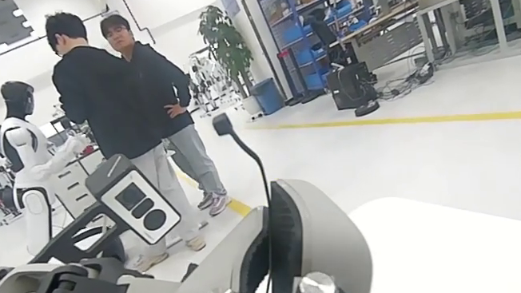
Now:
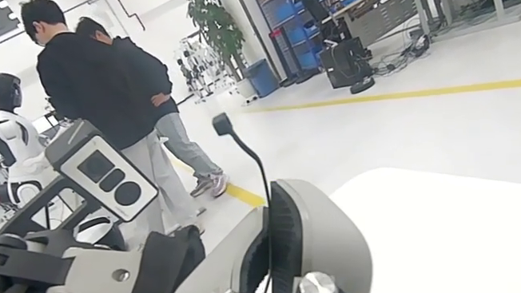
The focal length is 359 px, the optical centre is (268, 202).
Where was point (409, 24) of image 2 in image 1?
[414, 51]
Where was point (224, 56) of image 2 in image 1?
[231, 73]
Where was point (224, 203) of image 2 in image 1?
[227, 219]
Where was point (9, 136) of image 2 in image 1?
[20, 143]
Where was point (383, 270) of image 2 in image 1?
out of view
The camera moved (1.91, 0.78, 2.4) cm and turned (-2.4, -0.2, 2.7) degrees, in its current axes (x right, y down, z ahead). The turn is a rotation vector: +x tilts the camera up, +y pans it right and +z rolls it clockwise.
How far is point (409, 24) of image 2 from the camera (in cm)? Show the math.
In image 1: (414, 51)
Lens distortion: small
Corrected for the turn = (414, 51) rotated by (2.4, 0.2, -2.7) degrees = (411, 26)
Disparity in x = 411 - 409 = 2 px, too small to triangulate
Estimated depth ≈ 415.9 cm
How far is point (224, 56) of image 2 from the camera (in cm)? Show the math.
In image 1: (231, 73)
Lens distortion: small
Corrected for the turn = (231, 73) rotated by (2.4, 0.2, -2.7) degrees = (225, 58)
Disparity in y = 58 - 56 = 2 px, too small to triangulate
Estimated depth ≈ 539.3 cm
